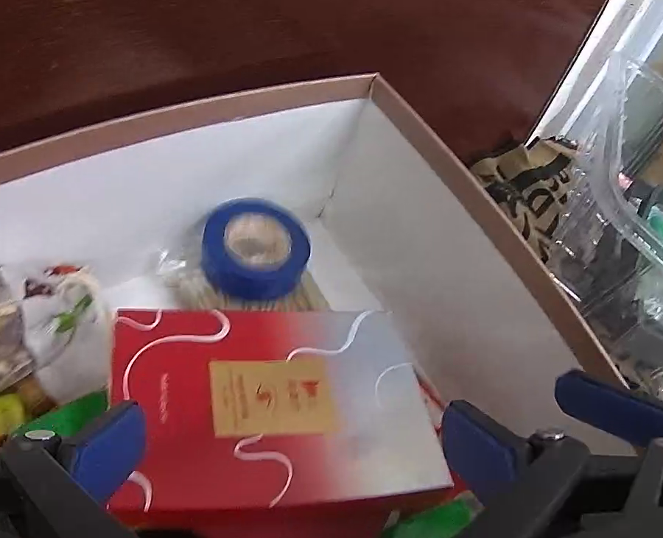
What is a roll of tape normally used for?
It is used for sticking, sealing or wrapping things.
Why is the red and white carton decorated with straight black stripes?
It isn't; the carton is decorated with wavy white lines.
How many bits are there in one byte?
Eight bits
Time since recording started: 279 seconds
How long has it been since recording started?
279 seconds
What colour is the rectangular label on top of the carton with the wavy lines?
Gold or yellowish tan
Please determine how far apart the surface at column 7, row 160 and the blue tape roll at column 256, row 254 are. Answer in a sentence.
The surface at column 7, row 160 and the blue tape roll at column 256, row 254 are 5.8 inches apart.
